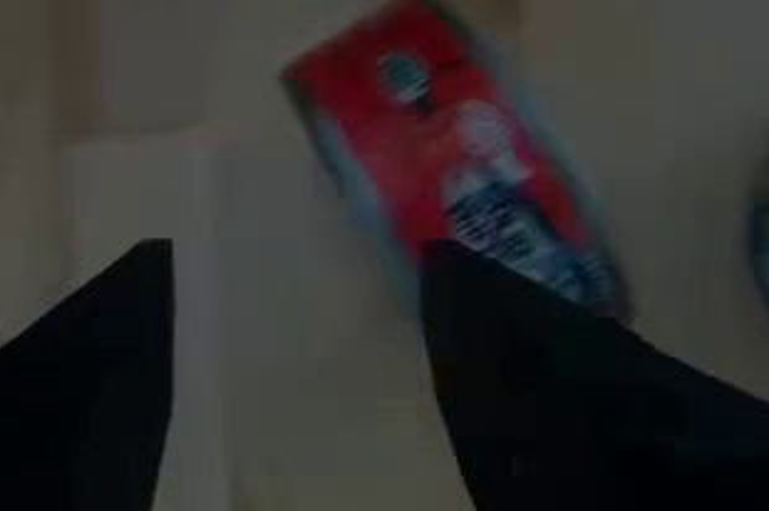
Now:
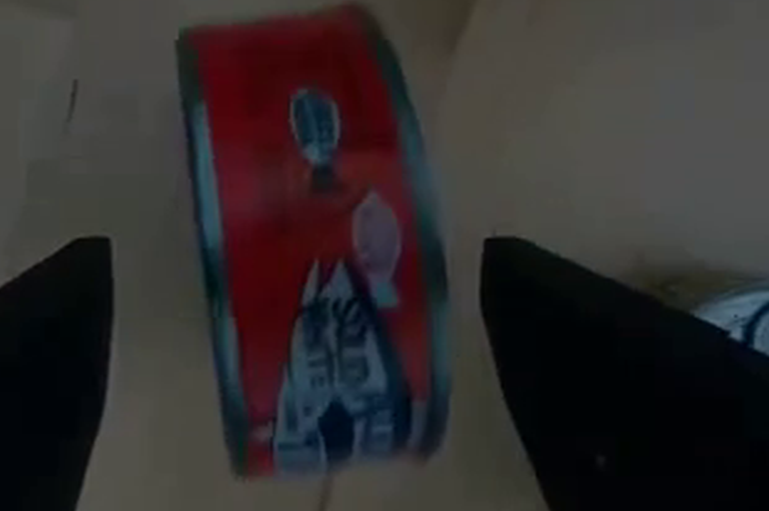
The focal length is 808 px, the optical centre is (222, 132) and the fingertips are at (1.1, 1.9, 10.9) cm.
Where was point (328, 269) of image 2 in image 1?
[456, 173]
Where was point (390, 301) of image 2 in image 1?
[520, 175]
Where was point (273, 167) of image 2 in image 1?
[382, 118]
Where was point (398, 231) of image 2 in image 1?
[499, 116]
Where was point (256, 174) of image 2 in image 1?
[372, 128]
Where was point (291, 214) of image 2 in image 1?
[409, 146]
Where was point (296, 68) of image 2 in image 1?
[374, 46]
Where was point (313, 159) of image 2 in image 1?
[410, 98]
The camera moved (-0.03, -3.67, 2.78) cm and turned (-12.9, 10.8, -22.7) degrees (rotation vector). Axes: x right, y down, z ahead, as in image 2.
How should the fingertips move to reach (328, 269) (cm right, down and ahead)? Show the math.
Match in image 1: (456, 173)
Lens distortion: small
Corrected for the turn = (456, 173) rotated by (12.9, -10.8, 22.7) degrees = (304, 51)
Shift in y = 51 − 269 = -218 px
Pixels from centre = 51 − 132 = -81 px
Depth = (focal length × move down − pixels from centre × move ahead) ÷ shift = (808 × (-3.67) − (-81) × 2.78) ÷ (-218) = (-2965.36 − (-225.18)) ÷ (-218) = -2740.18 ÷ (-218) = 12.6 cm
Right of the camera = (x − centre x) × depth ÷ focal length = (328 − 222) × 12.6 ÷ 808 = 1.7 cm
Down from the camera = (y − centre y) × depth ÷ focal length = (269 − 132) × 12.6 ÷ 808 = 2.1 cm
Offset = (right, down, depth) − fingertips = (1.7, 2.1, 12.6) − (1.1, 1.9, 10.9) = (0.6, 0.2, 1.7) cm
Would closing now pinch that exact spot? maybe
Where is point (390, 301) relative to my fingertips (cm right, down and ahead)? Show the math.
Match in image 1: (520, 175)
Lens distortion: small
Corrected for the turn = (520, 175) rotated by (12.9, -10.8, 22.7) degrees = (357, 76)
Shift in y = 76 − 301 = -225 px
Pixels from centre = 76 − 132 = -56 px
Depth = (focal length × move down − pixels from centre × move ahead) ÷ shift = (808 × (-3.67) − (-56) × 2.78) ÷ (-225) = (-2965.36 − (-155.68)) ÷ (-225) = -2809.68 ÷ (-225) = 12.5 cm
Right of the camera = (x − centre x) × depth ÷ focal length = (390 − 222) × 12.5 ÷ 808 = 2.6 cm
Down from the camera = (y − centre y) × depth ÷ focal length = (301 − 132) × 12.5 ÷ 808 = 2.6 cm
Offset = (right, down, depth) − fingertips = (2.6, 2.6, 12.5) − (1.1, 1.9, 10.9) = (1.5, 0.7, 1.6) cm
Would closing now pinch that exact spot? maybe
